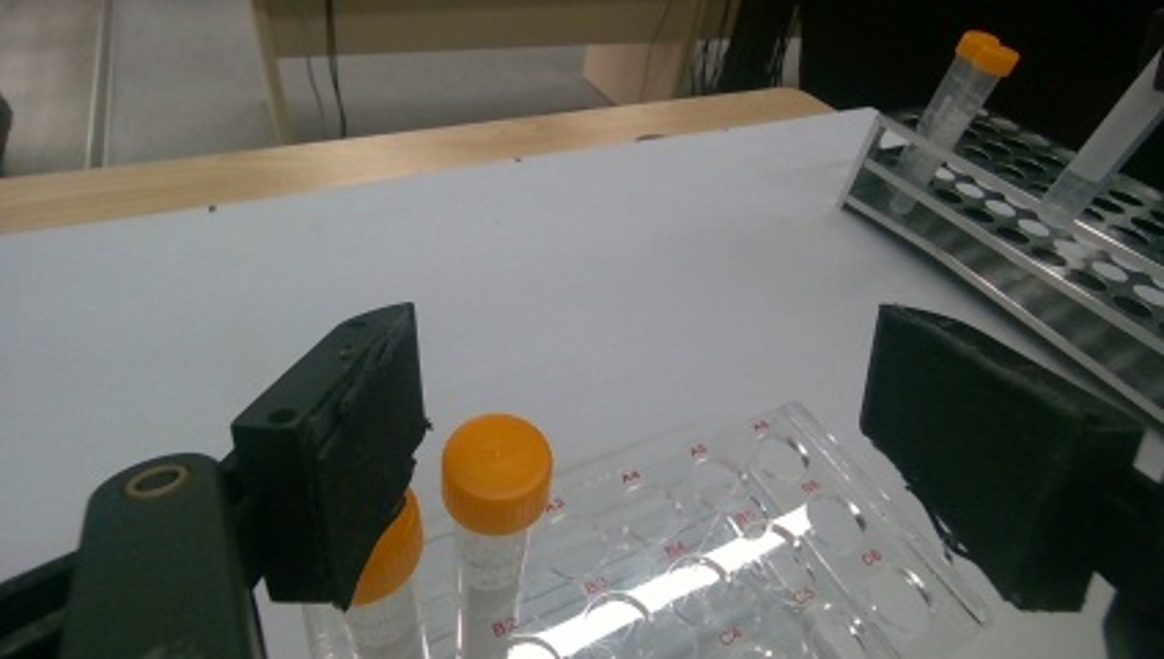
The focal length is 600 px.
To grasp the orange cap seen at (498, 459), what opening width is needed? Round it. Tell me briefly.
Answer: The orange cap seen at (498, 459) is roughly 2 centimeters across.
Distance of the orange cap seen at (498, 459) from the lens? Round it. Tell me briefly.
Answer: The estimated depth of the orange cap seen at (498, 459) from the camera is 11 centimeters.
